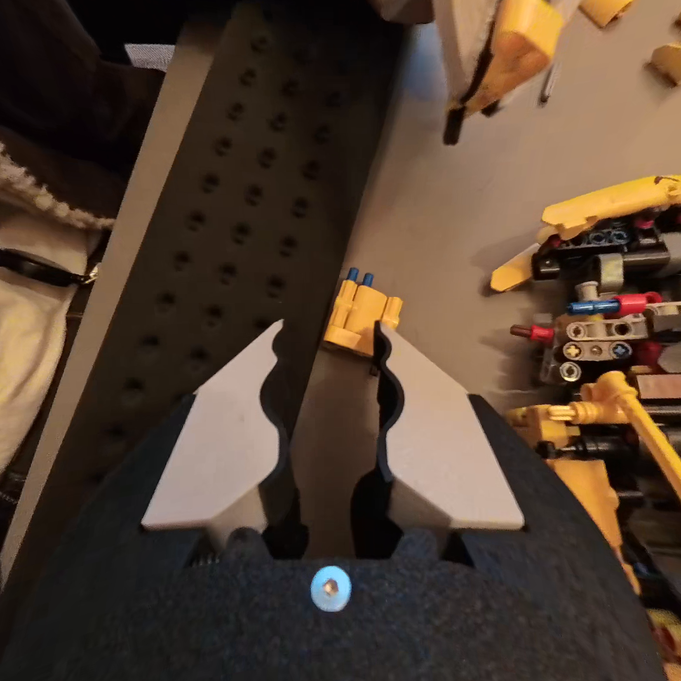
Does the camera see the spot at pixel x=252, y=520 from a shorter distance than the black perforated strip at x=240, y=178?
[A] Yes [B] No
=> A
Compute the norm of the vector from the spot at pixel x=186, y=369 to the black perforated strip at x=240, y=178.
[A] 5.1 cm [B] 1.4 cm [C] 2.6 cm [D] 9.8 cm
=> D
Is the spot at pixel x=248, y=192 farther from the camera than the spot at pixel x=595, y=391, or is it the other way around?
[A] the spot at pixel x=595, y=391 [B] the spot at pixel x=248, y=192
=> B
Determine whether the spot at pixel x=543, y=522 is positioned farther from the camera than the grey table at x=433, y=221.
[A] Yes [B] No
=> B
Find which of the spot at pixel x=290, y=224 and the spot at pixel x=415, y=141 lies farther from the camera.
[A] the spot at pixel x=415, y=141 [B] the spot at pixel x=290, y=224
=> A
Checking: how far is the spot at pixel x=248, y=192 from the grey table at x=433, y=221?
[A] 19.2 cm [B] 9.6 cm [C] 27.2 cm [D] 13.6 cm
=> B
